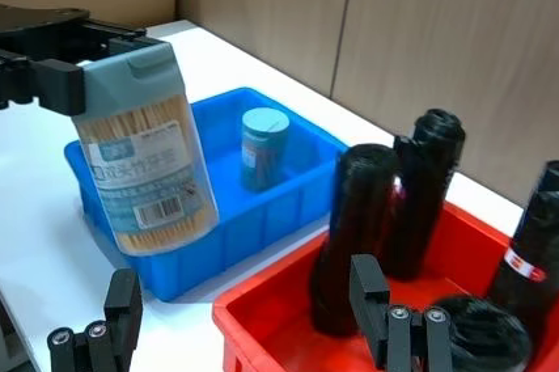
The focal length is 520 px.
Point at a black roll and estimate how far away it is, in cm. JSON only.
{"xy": [364, 173], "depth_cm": 33.7}
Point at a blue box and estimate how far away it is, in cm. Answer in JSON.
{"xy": [254, 219], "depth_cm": 45.6}
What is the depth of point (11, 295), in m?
0.432
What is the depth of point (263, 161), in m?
0.537
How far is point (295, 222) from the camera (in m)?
0.505
